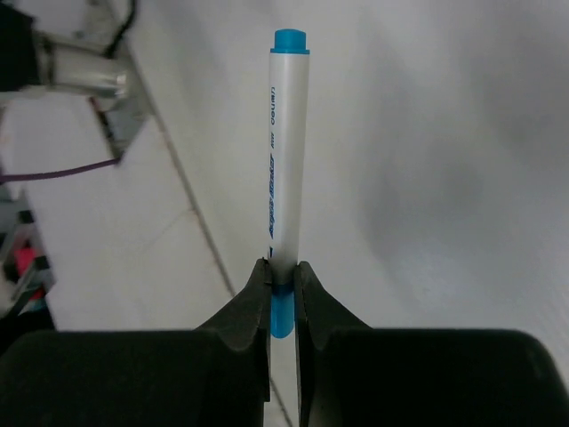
the spot at (348, 319) distance from viewpoint = 86 mm.
proximity winner the spot at (122, 86) vs the spot at (491, 19) = The spot at (491, 19).
the spot at (457, 88) z distance from camera = 216 mm.
the spot at (425, 163) depth value = 235 mm.
3D distance between the spot at (91, 76) and the spot at (122, 86) = 35 mm.
the spot at (172, 327) depth value = 459 mm.
